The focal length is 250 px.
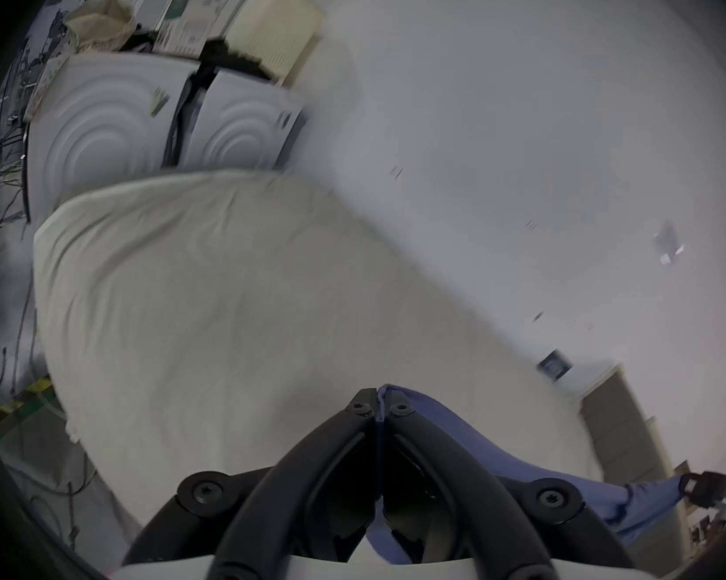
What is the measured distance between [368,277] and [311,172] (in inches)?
33.12

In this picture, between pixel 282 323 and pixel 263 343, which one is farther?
pixel 282 323

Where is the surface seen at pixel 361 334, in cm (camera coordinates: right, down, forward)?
(-0.3, 10.1, 56.5)

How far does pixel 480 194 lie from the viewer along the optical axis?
3.130 ft

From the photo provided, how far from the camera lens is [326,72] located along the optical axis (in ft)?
3.355

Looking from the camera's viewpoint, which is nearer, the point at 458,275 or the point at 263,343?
the point at 263,343

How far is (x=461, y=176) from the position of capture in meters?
0.963

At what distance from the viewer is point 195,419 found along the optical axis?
0.869 feet

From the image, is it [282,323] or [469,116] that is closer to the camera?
[282,323]

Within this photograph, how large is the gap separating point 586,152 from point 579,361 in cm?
105.2

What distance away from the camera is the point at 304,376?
0.414 meters

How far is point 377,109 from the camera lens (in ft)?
3.290

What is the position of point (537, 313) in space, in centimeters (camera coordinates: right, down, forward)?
(83.1, 12.0, 100.2)

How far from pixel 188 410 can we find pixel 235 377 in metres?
0.094

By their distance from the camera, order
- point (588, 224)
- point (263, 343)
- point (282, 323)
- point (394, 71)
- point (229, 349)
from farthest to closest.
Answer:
1. point (394, 71)
2. point (588, 224)
3. point (282, 323)
4. point (263, 343)
5. point (229, 349)

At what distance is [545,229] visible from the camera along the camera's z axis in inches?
34.37

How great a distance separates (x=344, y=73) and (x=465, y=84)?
639 mm

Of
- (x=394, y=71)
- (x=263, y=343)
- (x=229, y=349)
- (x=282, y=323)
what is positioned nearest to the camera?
(x=229, y=349)

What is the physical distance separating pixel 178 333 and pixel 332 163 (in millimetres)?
1138

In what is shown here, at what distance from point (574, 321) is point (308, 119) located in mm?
1764

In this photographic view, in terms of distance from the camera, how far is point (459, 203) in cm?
100.5

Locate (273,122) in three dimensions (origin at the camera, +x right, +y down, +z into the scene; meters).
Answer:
(-0.437, -0.780, 0.957)

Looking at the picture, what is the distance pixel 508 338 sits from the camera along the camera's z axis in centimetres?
109.9
